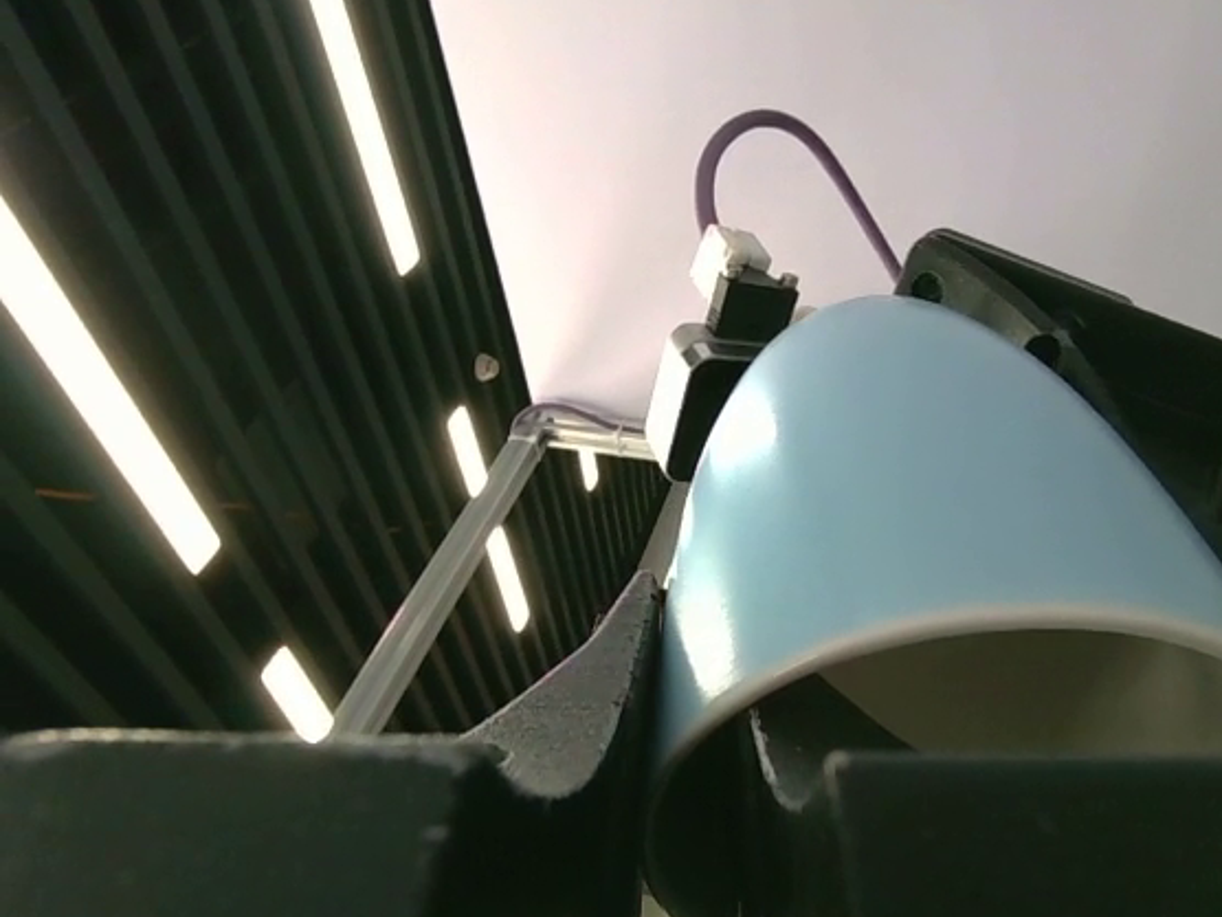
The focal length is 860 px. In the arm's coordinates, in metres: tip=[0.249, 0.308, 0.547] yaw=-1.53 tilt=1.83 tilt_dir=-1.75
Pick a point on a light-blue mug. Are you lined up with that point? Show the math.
Light-blue mug: pixel (919, 528)
Where the gripper would land if lowered straight down: (1177, 681)
Offset right in the picture: about -0.019 m
Offset up in the picture: about -0.037 m (as if seen from straight overhead; perspective puts the point's pixel above the landing spot)
Picture right, in the arm's axes = (cos(yaw), sin(yaw)) = (cos(-1.53), sin(-1.53)) = (0.041, -0.999)
Picture up, in the arm's axes = (-sin(yaw), cos(yaw)) = (0.999, 0.041)
Move = offset right * picture right + offset up * picture up = -0.019 * (0.041, -0.999) + (-0.037) * (0.999, 0.041) = (-0.038, 0.017) m
Goal = tip + move = (0.249, 0.308) + (-0.038, 0.017) = (0.211, 0.325) m
Length of the move = sqrt((-0.038)^2 + 0.017^2) = 0.042 m
Lined up (within 0.02 m)? 0.042 >= 0.02, so no
